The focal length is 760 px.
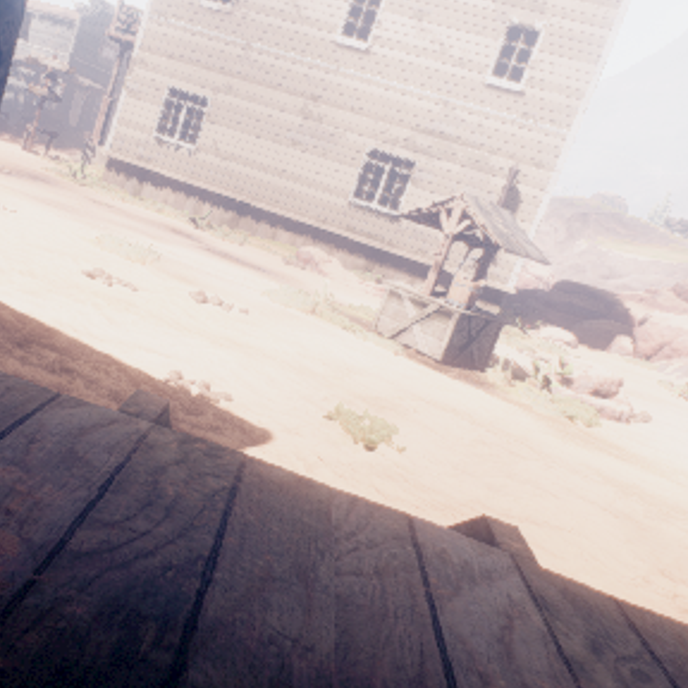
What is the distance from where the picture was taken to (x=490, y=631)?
1542 millimetres

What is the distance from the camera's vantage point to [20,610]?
103cm

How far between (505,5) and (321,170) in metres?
5.98

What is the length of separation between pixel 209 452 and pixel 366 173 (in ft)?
64.4

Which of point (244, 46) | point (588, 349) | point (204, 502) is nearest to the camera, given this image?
point (204, 502)

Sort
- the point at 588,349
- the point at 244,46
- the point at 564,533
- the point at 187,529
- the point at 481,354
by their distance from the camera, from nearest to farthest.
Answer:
the point at 187,529
the point at 564,533
the point at 481,354
the point at 244,46
the point at 588,349

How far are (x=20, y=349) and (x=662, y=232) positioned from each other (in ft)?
216

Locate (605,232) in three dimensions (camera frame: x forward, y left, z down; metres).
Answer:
(63.86, -19.76, -8.75)

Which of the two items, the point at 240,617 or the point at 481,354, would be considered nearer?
the point at 240,617

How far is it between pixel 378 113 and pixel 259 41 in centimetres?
388

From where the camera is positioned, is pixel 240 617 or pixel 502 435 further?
pixel 502 435

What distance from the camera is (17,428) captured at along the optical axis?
5.26 feet

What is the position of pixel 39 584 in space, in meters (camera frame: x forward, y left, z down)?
(1.10, 0.46, 0.36)

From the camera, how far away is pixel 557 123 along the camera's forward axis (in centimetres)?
1995

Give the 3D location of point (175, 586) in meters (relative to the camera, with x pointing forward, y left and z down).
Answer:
(1.24, 0.28, 0.40)

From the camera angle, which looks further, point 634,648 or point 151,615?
point 634,648

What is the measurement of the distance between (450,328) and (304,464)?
6638 millimetres

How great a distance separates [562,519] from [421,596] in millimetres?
4497

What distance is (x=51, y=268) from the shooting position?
7.78 m

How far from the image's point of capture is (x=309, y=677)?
116cm

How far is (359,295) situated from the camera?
16405 mm

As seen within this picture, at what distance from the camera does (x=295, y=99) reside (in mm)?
20695

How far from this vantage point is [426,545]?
5.99 feet
